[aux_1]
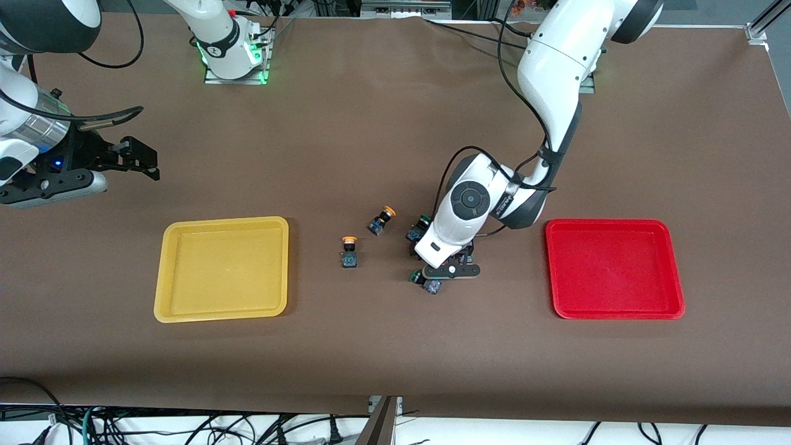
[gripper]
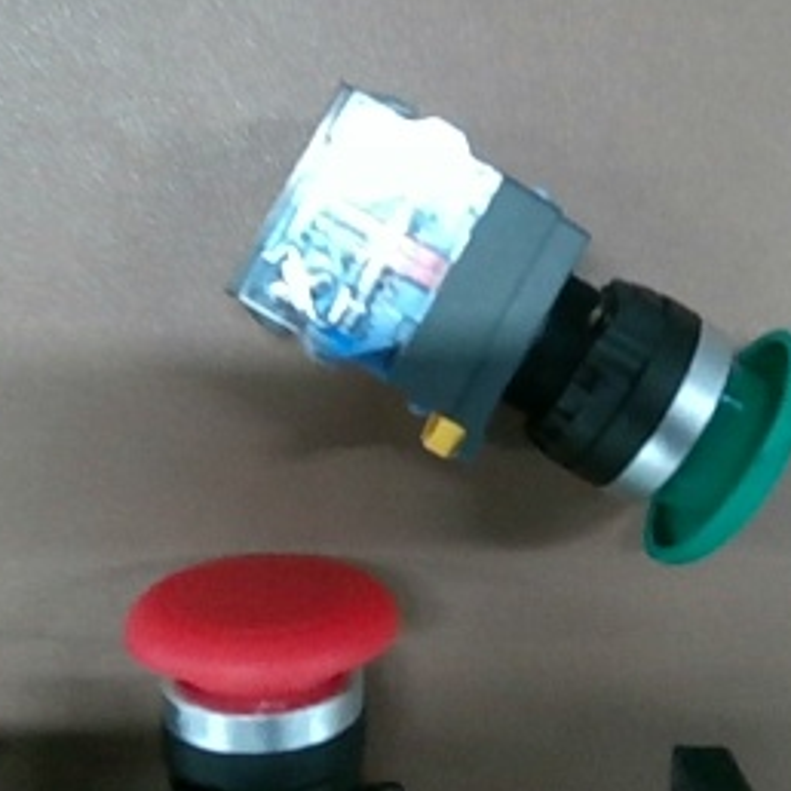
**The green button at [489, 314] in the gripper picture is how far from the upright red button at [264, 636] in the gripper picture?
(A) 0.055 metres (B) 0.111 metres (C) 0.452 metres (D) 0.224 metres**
(A)

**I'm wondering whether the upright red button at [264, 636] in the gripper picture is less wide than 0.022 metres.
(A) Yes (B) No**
(B)

